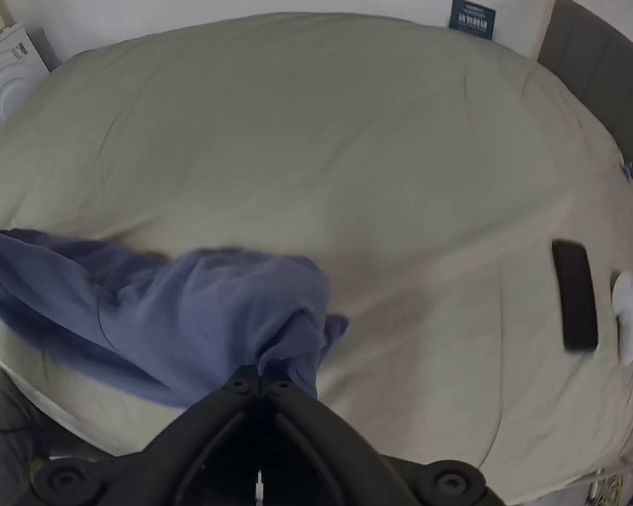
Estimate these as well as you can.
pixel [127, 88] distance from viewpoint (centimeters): 47.3
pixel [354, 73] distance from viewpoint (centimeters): 46.1
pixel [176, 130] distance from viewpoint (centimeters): 38.1
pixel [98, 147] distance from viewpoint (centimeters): 37.2
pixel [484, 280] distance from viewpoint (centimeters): 28.0
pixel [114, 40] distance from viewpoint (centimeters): 76.7
